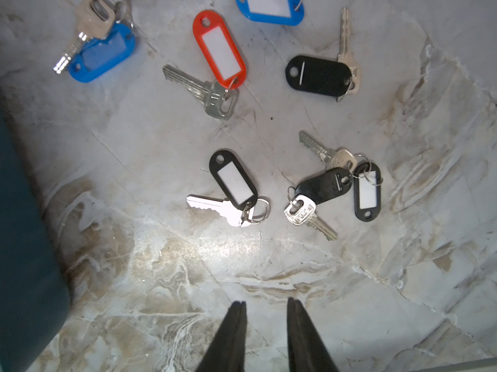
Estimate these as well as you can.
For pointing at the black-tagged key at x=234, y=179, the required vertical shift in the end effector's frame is up.
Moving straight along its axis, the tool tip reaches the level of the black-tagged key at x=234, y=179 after 8.8cm.
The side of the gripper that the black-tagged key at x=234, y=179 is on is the left.
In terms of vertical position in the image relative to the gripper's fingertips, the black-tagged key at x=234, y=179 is further up.
